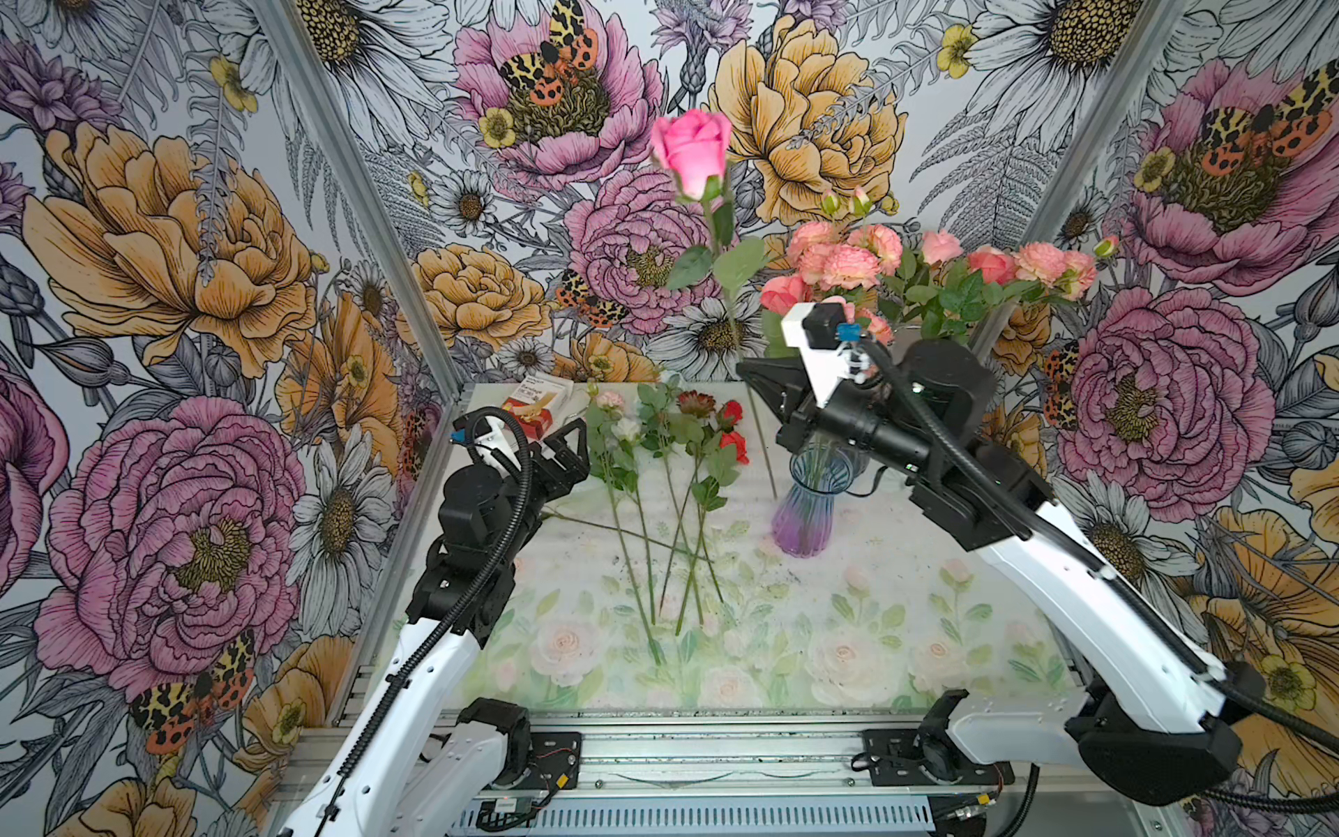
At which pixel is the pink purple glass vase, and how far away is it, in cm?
(803, 522), 87.0 cm
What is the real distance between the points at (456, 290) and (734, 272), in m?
0.83
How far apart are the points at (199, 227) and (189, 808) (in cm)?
66.7
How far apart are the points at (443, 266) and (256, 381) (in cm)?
44.1
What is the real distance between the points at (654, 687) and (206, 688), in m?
0.56
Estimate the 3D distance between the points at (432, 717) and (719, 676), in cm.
47.4
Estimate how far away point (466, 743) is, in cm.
60.8
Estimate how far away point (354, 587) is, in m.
0.91
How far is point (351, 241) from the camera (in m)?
0.91
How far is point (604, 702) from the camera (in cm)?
80.8
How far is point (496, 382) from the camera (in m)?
1.27
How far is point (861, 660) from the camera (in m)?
0.85
